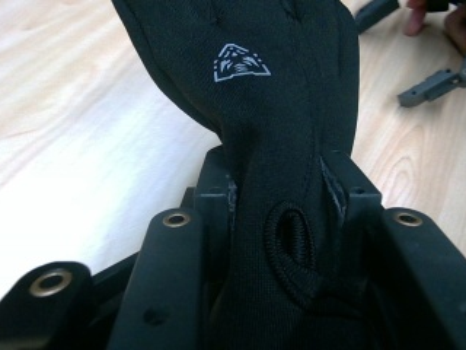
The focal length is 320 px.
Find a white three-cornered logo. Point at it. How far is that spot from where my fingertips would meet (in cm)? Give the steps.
Where the fingertips would meet: at (280, 180), depth ≈ 11.2 cm
White three-cornered logo: at (241, 61), depth ≈ 10.2 cm
Forward = object depth − fingertip depth = 10.2 − 11.2 = -1.0 cm
Right of the fingertips ≈ -1.3 cm
Down from the fingertips ≈ -3.9 cm
Straight-line distance = √(forward² + right² + down²) = √((-1.0)² + (-1.3)² + (-3.9)²) = 4.2 cm
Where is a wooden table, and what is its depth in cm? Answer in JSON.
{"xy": [53, 110], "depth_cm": 21.4}
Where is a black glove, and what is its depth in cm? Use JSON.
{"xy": [264, 110], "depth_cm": 9.7}
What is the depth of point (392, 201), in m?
0.228
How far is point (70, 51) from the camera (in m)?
0.235
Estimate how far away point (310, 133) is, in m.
0.098
